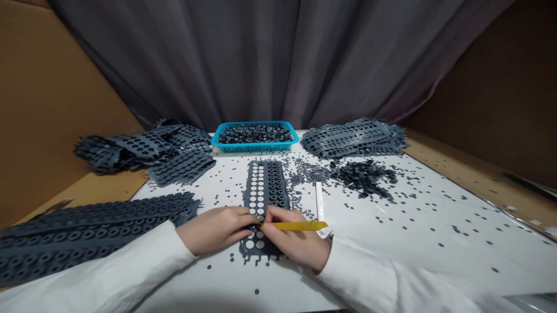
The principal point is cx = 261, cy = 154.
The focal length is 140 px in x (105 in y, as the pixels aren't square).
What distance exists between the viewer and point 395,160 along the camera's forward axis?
42.3 cm

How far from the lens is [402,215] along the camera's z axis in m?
0.278

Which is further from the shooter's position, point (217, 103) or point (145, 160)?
point (217, 103)

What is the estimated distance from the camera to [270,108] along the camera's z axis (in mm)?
521

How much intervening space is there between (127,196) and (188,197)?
15.2cm

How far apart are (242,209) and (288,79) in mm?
484

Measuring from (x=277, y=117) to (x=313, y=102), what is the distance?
15.2 centimetres

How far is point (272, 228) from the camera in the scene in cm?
20.5

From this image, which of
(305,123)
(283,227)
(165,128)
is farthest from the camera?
(305,123)

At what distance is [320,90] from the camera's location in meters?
0.479

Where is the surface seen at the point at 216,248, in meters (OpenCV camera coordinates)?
(-0.066, 0.183, 0.198)

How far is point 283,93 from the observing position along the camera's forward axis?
0.461 m

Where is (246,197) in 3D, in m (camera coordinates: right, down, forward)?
(-0.035, 0.136, 0.313)

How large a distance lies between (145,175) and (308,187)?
0.443 metres

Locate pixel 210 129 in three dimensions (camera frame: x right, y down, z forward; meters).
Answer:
(-0.221, -0.138, 0.584)

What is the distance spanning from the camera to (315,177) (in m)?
0.365

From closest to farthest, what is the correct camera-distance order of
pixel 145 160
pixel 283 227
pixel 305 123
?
pixel 283 227 → pixel 145 160 → pixel 305 123

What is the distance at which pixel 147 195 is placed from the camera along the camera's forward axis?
326mm

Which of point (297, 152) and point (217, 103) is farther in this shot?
point (217, 103)

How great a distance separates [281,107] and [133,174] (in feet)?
1.803

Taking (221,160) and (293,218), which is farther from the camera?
(221,160)

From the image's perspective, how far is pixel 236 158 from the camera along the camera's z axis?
1.447 feet

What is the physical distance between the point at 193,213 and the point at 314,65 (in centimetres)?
59.1
